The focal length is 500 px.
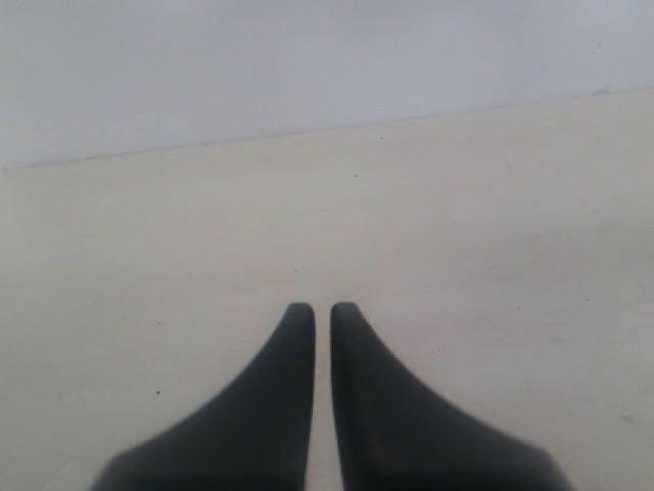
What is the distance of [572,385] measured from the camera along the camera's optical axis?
0.310 m

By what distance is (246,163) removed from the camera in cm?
61.3

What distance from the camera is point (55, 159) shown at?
2.224 feet

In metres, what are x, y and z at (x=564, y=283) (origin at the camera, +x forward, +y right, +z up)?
(0.383, 0.181, -0.046)

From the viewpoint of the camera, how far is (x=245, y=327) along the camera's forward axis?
381 mm

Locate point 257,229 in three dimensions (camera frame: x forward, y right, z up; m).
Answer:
(0.491, -0.067, -0.007)

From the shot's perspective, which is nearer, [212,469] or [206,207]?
[212,469]

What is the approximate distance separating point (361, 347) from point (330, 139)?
1.851 ft

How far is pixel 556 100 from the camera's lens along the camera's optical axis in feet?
2.112

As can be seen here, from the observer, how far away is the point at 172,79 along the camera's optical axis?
0.619 meters

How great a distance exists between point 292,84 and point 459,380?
42.5 cm

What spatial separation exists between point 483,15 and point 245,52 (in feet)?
0.913

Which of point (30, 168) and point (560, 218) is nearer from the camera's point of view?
point (560, 218)

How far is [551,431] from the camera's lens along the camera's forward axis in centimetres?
28.7

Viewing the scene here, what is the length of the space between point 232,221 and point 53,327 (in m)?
0.181

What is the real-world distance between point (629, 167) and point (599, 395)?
301mm

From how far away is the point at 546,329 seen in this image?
34.8cm

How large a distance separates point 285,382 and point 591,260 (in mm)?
389

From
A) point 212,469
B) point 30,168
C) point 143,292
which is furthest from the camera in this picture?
point 30,168

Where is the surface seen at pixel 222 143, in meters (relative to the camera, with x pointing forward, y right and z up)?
(0.668, -0.137, 0.105)

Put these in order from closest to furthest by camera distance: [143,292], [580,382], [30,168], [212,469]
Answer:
[212,469], [580,382], [143,292], [30,168]

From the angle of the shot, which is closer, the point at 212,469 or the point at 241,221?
the point at 212,469

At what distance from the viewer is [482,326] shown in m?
0.356
